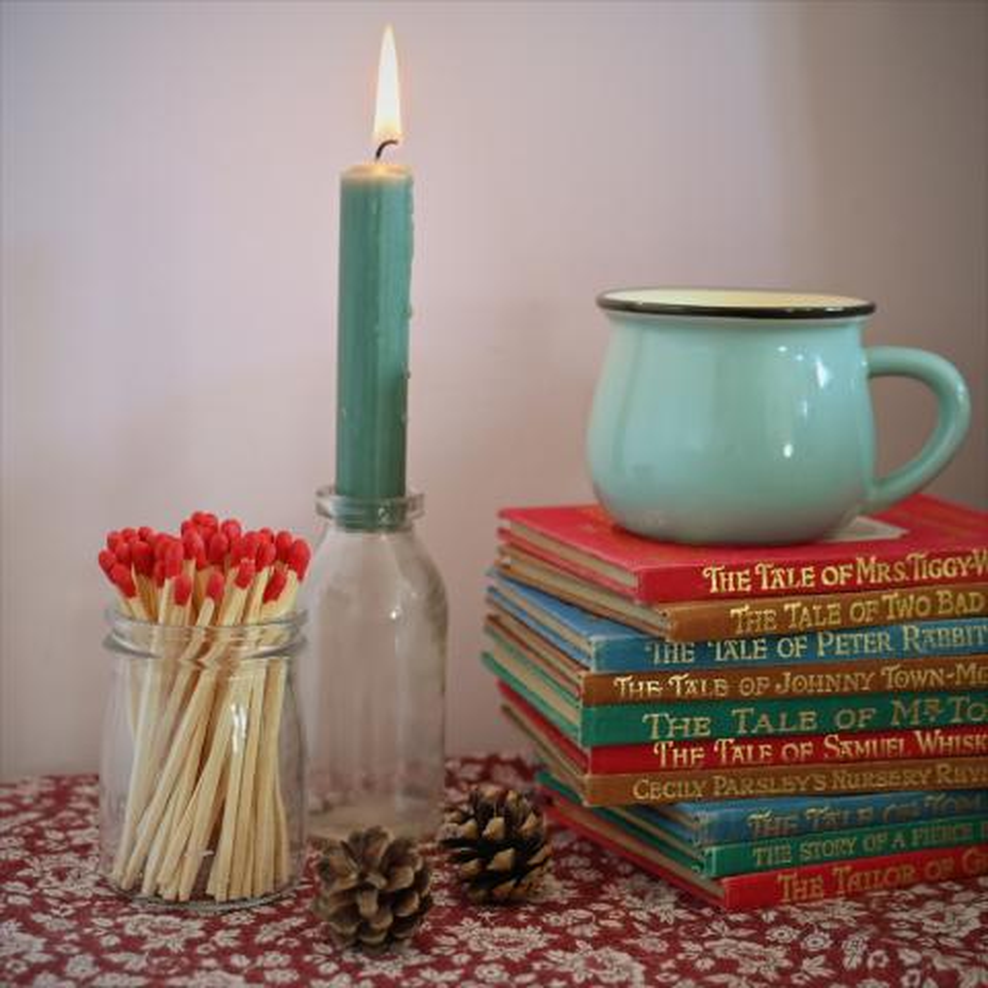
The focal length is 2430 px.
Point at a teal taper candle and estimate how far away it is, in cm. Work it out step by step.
Position in the image: (373, 307)
Edge pixels: (369, 497), (390, 27)
Span in the image = sqrt((390 - 369)^2 + (497 - 27)^2) = 470 px
Actual span: about 14.4 cm
Distance from the camera = focal length * actual span / span in the image = 2430 * 14.4 / 470 = 74.5 cm
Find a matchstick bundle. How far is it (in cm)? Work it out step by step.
Position in the image: (206, 709)
Edge pixels: (206, 515), (206, 898)
Span in the image = 898 - 515 = 383 px
Actual span: about 11.1 cm
Distance from the camera = focal length * actual span / span in the image = 2430 * 11.1 / 383 = 70.4 cm
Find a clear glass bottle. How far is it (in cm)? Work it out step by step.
Position in the image: (375, 669)
Edge pixels: (371, 501), (375, 822)
Span in the image = sqrt((375 - 371)^2 + (822 - 501)^2) = 321 px
Actual span: about 10.2 cm
Distance from the camera = focal length * actual span / span in the image = 2430 * 10.2 / 321 = 77.2 cm
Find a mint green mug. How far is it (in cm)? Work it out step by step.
Position in the image: (752, 416)
Edge pixels: (591, 412), (966, 420)
Span in the image = sqrt((966 - 591)^2 + (420 - 412)^2) = 375 px
Actual span: about 11.5 cm
Distance from the camera = focal length * actual span / span in the image = 2430 * 11.5 / 375 = 74.5 cm
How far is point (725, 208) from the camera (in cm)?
86.3
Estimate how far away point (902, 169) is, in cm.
87.7
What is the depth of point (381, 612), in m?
0.76
